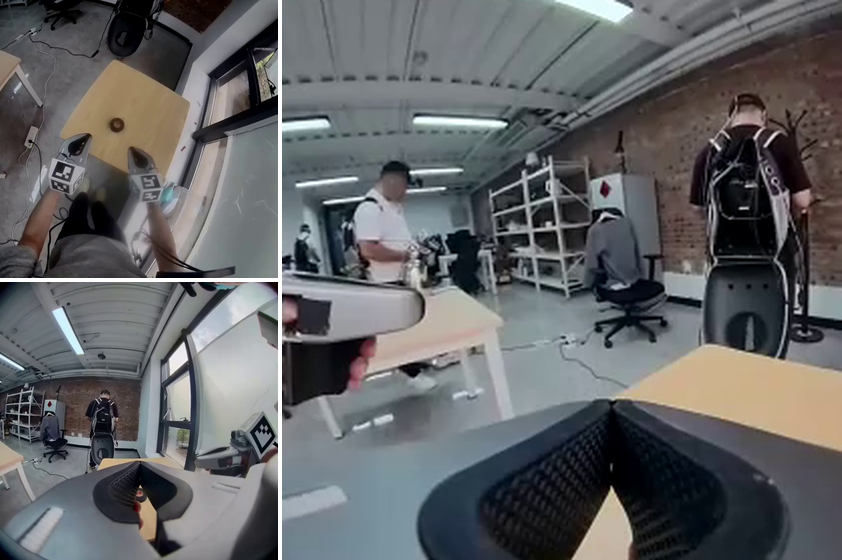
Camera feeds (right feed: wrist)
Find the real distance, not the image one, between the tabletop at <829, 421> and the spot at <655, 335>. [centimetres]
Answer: approximately 222.3 centimetres
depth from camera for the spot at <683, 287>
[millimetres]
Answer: approximately 3337 millimetres
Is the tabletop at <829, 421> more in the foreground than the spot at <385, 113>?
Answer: yep
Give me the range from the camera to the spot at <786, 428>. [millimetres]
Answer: approximately 363 millimetres
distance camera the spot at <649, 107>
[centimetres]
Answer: approximately 315.6 centimetres
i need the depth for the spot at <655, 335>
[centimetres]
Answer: approximately 250.7 centimetres
